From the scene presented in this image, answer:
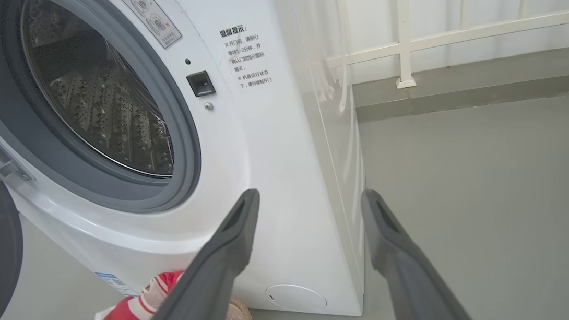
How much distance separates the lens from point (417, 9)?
31.18 inches

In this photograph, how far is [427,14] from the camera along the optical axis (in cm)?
79.2

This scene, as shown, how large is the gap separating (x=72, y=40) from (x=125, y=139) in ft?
0.72

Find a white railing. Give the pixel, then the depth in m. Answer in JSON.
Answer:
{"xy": [401, 30], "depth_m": 0.816}

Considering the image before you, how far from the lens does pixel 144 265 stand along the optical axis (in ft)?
1.60

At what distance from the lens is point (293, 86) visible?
0.676 feet

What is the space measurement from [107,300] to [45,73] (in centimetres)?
57.0

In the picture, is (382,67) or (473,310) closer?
(473,310)

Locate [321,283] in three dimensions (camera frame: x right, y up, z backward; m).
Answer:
(0.057, -0.187, -0.383)

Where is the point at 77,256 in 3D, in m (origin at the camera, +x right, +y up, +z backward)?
(-0.435, -0.203, -0.548)

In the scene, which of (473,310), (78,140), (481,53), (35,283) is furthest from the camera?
(481,53)

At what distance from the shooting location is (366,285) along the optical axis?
19.25 inches

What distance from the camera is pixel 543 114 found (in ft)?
2.28

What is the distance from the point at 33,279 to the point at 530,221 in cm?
134.7

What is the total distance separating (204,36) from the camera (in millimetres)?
198

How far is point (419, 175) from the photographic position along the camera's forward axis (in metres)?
0.67

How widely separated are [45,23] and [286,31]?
1.562 feet

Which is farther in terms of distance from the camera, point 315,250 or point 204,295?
point 315,250
